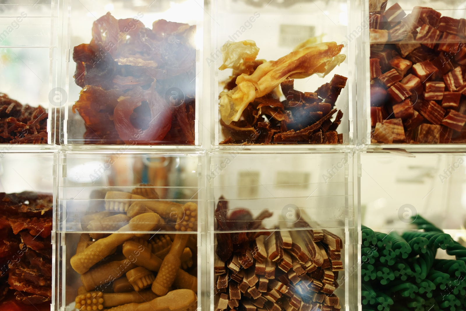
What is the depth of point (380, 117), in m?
0.67
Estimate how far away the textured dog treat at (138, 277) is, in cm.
68.2
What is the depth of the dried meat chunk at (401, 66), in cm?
66.4
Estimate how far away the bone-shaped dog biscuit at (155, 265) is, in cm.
68.6
